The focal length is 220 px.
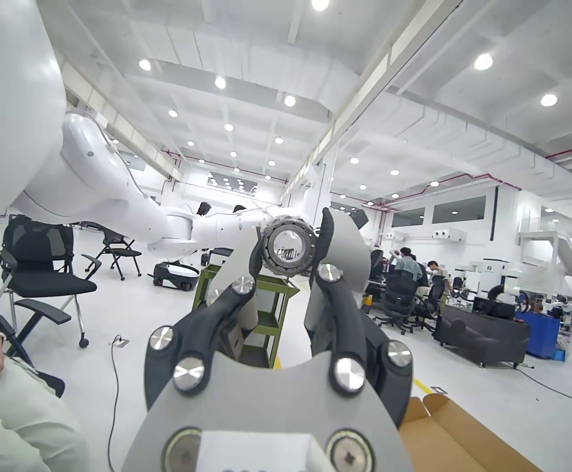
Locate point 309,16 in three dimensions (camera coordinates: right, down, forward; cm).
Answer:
(41.4, -300.4, 290.9)

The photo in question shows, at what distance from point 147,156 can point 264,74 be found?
484.1 centimetres

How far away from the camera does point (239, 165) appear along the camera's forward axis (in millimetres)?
7480

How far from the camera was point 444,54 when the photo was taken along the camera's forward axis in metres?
2.945

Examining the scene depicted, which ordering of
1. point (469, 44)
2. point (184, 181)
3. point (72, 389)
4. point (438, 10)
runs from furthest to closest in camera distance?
1. point (184, 181)
2. point (469, 44)
3. point (438, 10)
4. point (72, 389)

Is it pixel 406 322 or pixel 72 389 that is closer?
pixel 72 389

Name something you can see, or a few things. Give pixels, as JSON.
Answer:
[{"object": "bearing", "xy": [286, 247]}]

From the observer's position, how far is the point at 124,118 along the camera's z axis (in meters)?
5.659

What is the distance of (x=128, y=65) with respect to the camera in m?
4.109

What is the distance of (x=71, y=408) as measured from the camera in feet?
3.077

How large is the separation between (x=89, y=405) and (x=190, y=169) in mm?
7135

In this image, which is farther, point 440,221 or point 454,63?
point 440,221

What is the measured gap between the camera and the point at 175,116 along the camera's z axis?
562.4cm

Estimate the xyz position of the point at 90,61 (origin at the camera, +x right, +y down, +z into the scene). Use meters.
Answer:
(-3.928, -3.397, 4.042)

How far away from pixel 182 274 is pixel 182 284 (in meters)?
0.145

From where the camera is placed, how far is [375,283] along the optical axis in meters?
3.770

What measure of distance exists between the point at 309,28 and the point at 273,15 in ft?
1.865

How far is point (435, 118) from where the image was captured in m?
3.788
